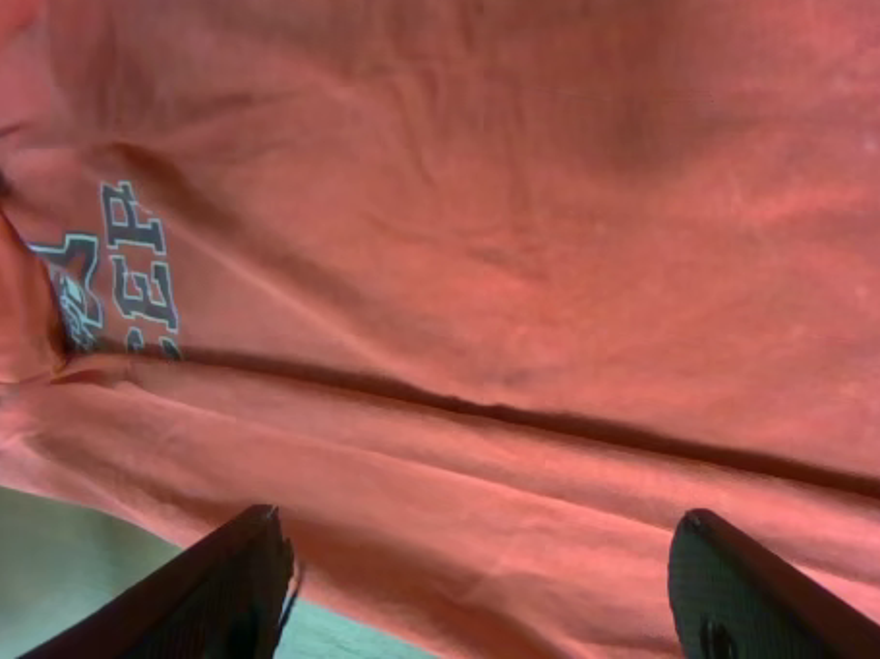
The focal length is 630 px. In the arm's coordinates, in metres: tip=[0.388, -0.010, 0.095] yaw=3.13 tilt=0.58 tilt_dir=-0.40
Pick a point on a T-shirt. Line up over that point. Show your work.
T-shirt: at (490, 259)
Going straight down, the gripper lands at: (664, 363)
Offset right in the picture ≈ -0.058 m
Offset up in the picture ≈ 0.025 m
Picture right, in the arm's axes = (cos(yaw), sin(yaw)) = (cos(3.13), sin(3.13)) = (-1.000, 0.012)
Picture up, in the arm's axes = (-sin(yaw), cos(yaw)) = (-0.012, -1.000)
Move = offset right * picture right + offset up * picture up = -0.058 * (-1.000, 0.012) + 0.025 * (-0.012, -1.000) = (0.058, -0.026) m
New position = tip + move = (0.388, -0.010) + (0.058, -0.026) = (0.446, -0.036) m
Length of the move = sqrt(0.058^2 + (-0.026)^2) = 0.064 m
Lined up already (within 0.02 m)? 0.064 >= 0.02, so no
